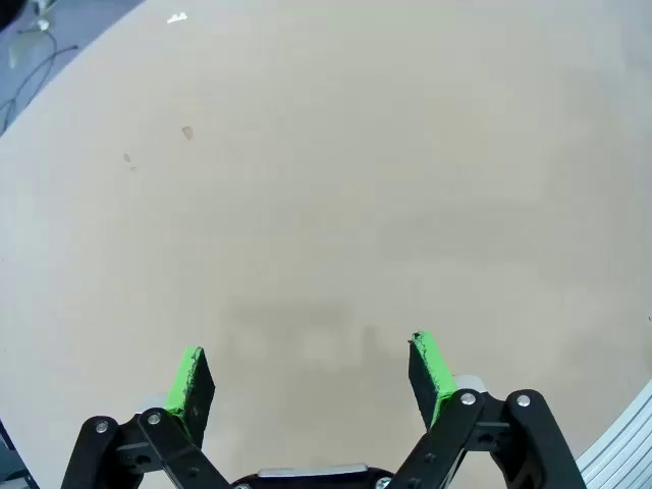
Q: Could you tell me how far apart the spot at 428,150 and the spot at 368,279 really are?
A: 0.10 metres
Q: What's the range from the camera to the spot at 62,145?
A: 0.28 metres
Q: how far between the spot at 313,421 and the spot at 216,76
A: 0.27 metres
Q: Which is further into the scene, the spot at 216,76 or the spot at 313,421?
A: The spot at 216,76
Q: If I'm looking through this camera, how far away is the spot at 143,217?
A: 0.26 metres
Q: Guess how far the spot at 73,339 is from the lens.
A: 0.26 metres
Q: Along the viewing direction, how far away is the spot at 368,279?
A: 0.24 metres
